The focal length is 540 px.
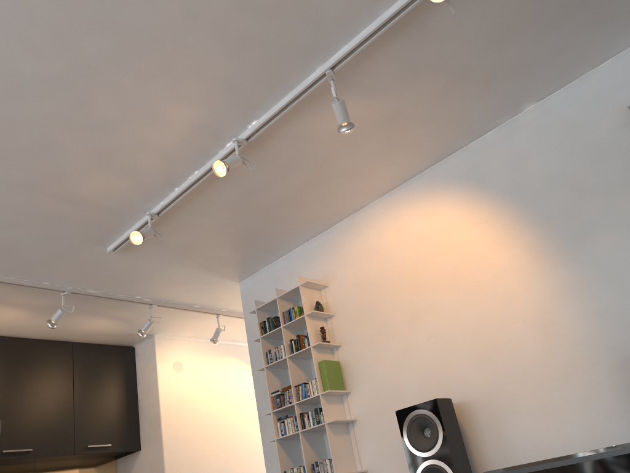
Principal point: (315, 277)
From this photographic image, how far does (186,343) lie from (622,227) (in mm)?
4267

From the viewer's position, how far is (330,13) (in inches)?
89.8

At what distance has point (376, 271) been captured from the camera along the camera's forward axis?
3708 mm

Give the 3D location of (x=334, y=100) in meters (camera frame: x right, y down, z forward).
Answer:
(0.10, -0.90, 2.78)

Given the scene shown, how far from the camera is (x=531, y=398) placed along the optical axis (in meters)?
2.87

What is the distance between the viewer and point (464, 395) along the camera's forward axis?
3.13 m

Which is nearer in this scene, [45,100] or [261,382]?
[45,100]

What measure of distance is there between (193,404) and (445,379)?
3.09m

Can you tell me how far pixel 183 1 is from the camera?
2.10 meters

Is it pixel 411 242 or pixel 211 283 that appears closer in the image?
pixel 411 242

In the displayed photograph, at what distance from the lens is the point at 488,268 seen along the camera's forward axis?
3159 millimetres

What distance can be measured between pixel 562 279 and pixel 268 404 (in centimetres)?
234

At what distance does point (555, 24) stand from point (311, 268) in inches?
88.6

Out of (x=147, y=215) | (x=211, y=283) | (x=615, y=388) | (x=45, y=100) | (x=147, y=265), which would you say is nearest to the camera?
(x=45, y=100)

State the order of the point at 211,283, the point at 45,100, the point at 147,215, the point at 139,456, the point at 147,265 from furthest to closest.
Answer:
the point at 139,456 > the point at 211,283 > the point at 147,265 > the point at 147,215 > the point at 45,100

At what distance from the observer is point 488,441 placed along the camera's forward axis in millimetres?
2989

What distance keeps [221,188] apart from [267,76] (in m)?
0.94

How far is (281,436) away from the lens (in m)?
3.74

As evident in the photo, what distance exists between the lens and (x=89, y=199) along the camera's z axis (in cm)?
317

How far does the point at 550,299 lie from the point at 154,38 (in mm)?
2298

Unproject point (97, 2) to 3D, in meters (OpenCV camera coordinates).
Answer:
(-0.81, -1.03, 2.04)

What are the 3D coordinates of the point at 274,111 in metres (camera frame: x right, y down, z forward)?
(-0.20, -0.83, 2.73)

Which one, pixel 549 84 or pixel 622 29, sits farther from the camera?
pixel 549 84
